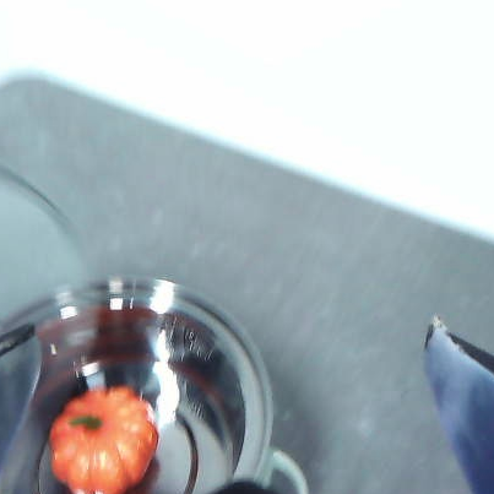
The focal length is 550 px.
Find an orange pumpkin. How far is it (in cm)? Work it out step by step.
Pixel: (103, 435)
Edge pixels: (51, 448), (157, 438)
Size in the image = √((157 − 51)² + (448 − 438)²) = 106 px
True size ≈ 7.7 cm
Depth = focal length × true size ÷ size in the image = 550 × 7.7 ÷ 106 = 40.0 cm
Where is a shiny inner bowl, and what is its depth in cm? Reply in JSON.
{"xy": [146, 337], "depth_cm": 47.8}
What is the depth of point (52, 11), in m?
0.862
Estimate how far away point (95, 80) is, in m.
0.909
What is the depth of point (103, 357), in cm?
49.1
